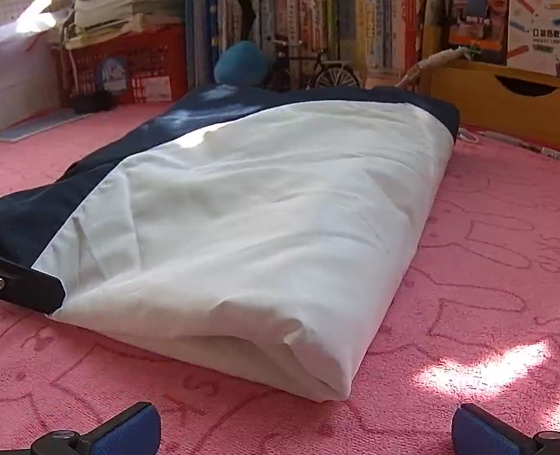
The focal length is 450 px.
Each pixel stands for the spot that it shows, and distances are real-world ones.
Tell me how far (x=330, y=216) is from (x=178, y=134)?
0.524 feet

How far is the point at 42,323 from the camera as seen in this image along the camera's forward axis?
21.8 centimetres

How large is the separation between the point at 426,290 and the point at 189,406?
0.440 ft

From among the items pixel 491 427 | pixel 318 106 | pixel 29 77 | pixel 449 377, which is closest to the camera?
pixel 491 427

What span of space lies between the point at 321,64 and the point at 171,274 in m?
0.513

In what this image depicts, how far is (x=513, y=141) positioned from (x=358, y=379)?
1.346 feet

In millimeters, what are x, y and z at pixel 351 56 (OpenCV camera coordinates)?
(97, -248, 621)

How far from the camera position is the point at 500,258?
0.254m

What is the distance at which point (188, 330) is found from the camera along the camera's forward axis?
16.7 centimetres

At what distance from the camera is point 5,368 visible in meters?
0.188

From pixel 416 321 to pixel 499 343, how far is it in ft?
0.137

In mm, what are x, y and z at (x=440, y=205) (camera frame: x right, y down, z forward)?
(117, -18, 322)

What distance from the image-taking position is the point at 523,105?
46.9cm

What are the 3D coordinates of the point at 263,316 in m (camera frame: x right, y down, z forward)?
(-0.006, 0.030, 0.151)

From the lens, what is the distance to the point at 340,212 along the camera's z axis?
0.669 feet

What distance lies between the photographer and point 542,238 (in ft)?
0.909

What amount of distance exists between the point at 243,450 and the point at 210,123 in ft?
0.779

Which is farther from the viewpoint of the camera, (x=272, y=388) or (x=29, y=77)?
(x=29, y=77)

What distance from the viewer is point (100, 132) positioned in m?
0.608

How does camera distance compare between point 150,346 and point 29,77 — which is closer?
point 150,346

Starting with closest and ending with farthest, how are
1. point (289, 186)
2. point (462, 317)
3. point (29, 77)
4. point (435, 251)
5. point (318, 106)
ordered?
point (462, 317) < point (289, 186) < point (435, 251) < point (318, 106) < point (29, 77)

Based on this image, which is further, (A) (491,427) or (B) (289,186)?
(B) (289,186)

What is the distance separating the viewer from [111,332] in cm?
19.4
